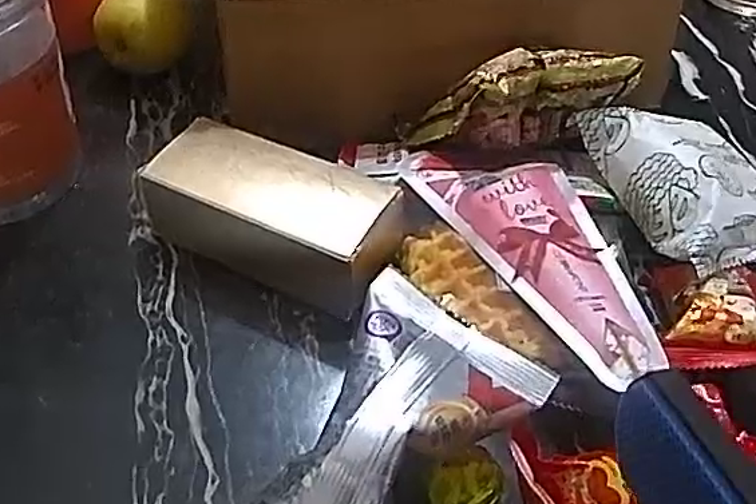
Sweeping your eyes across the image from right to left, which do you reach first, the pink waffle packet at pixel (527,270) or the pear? The pink waffle packet.
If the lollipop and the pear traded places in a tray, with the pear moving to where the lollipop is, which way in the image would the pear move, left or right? Right.
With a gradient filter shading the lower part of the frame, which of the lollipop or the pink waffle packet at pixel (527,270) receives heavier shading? The lollipop.
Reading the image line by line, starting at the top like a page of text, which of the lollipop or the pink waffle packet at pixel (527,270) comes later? The lollipop.
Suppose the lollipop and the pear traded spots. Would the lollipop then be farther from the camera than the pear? Yes.
